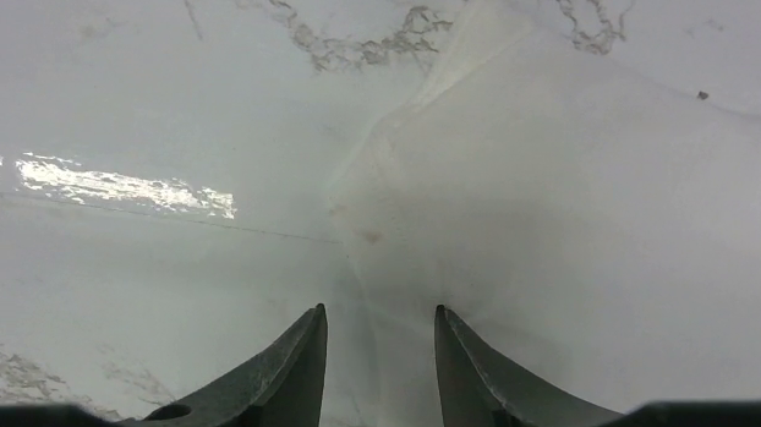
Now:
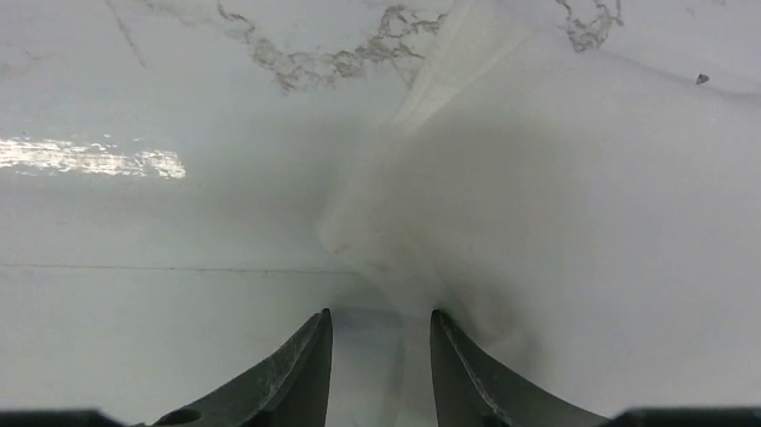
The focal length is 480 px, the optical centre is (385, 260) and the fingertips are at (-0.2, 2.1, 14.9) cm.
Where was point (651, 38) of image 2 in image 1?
[652, 54]
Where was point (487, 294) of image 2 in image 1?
[488, 280]
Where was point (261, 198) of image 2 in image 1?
[285, 165]
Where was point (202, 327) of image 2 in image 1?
[222, 284]
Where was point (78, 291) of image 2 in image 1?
[120, 237]
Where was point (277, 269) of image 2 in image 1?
[294, 234]
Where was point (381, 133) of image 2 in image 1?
[397, 113]
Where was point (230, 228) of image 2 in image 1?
[256, 190]
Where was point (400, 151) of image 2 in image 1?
[412, 128]
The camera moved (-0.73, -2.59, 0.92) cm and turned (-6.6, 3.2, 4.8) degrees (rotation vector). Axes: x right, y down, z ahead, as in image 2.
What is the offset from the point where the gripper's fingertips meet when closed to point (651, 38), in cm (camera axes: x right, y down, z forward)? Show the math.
Match in image 1: (652, 54)
Lens distortion: small
Without the rotation = (652, 54) rotated by (6.6, -3.2, -4.8) degrees = (612, -30)
Parallax in y = -30 - 38 = -68 px
Pixels from centre = -30 - 260 = -290 px
Depth = (focal length * move down - pixels from centre * move ahead) / parallax = (480 * (-2.59) - (-290) * 0.92) / (-68) = (-1243.2 - (-266.8)) / (-68) = -976.4 / (-68) = 14.4 cm
Right of the camera = (x - centre x) * depth / focal length = (651 - 385) * 14.4 / 480 = 8.0 cm
Down from the camera = (y - centre y) * depth / focal length = (38 - 260) * 14.4 / 480 = -6.7 cm
Offset = (right, down, depth) - fingertips = (8.0, -6.7, 14.4) - (-0.2, 2.1, 14.9) = (8.2, -8.8, -0.5) cm
Between the fingers? no
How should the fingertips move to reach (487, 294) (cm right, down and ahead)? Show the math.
Match in image 1: (488, 280)
Lens distortion: small
Without the rotation = (488, 280) rotated by (6.6, -3.2, -4.8) degrees = (460, 217)
Parallax in y = 217 - 294 = -77 px
Pixels from centre = 217 - 260 = -43 px
Depth = (focal length * move down - pixels from centre * move ahead) / parallax = (480 * (-2.59) - (-43) * 0.92) / (-77) = (-1243.2 - (-39.56)) / (-77) = -1203.64 / (-77) = 15.6 cm
Right of the camera = (x - centre x) * depth / focal length = (487 - 385) * 15.6 / 480 = 3.3 cm
Down from the camera = (y - centre y) * depth / focal length = (294 - 260) * 15.6 / 480 = 1.1 cm
Offset = (right, down, depth) - fingertips = (3.3, 1.1, 15.6) - (-0.2, 2.1, 14.9) = (3.5, -1.0, 0.7) cm
Between the fingers? maybe
